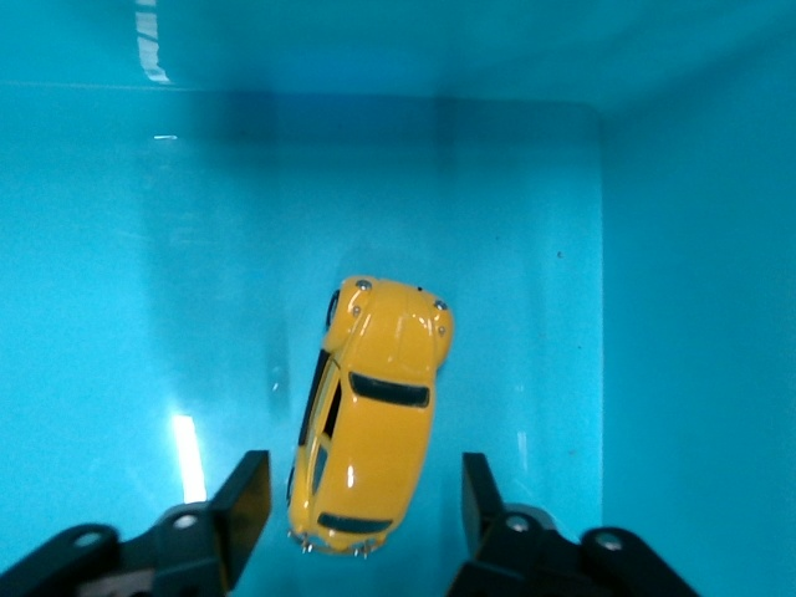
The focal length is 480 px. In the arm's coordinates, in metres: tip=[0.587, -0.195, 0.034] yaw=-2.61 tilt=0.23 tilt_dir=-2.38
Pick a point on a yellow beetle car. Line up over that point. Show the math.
Yellow beetle car: pixel (374, 412)
Going straight down, the gripper lands at: (368, 472)
Offset right in the image ≈ 0.003 m
Offset up in the image ≈ 0.021 m
Image right, in the arm's axes = (cos(yaw), sin(yaw)) = (cos(-2.61), sin(-2.61)) = (-0.862, -0.507)
Image up, in the arm's axes = (-sin(yaw), cos(yaw)) = (0.507, -0.862)
Move = offset right * image right + offset up * image up = 0.003 * (-0.862, -0.507) + 0.021 * (0.507, -0.862) = (0.008, -0.020) m
Target = tip + move = (0.587, -0.195) + (0.008, -0.020) = (0.595, -0.215) m
Distance to move = sqrt(0.008^2 + (-0.020)^2) = 0.022 m
Lined up before the move (within 0.02 m)? 0.022 >= 0.02, so no
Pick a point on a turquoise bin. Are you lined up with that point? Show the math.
Turquoise bin: pixel (126, 312)
Going straight down, the gripper lands at: (368, 472)
Offset right in the image ≈ -0.085 m
Offset up in the image ≈ 0.056 m
Image right, in the arm's axes = (cos(yaw), sin(yaw)) = (cos(-2.61), sin(-2.61)) = (-0.862, -0.507)
Image up, in the arm's axes = (-sin(yaw), cos(yaw)) = (0.507, -0.862)
Move = offset right * image right + offset up * image up = -0.085 * (-0.862, -0.507) + 0.056 * (0.507, -0.862) = (0.102, -0.005) m
Target = tip + move = (0.587, -0.195) + (0.102, -0.005) = (0.689, -0.200) m
Distance to move = sqrt(0.102^2 + (-0.005)^2) = 0.102 m
Lined up (within 0.02 m)? 0.102 >= 0.02, so no
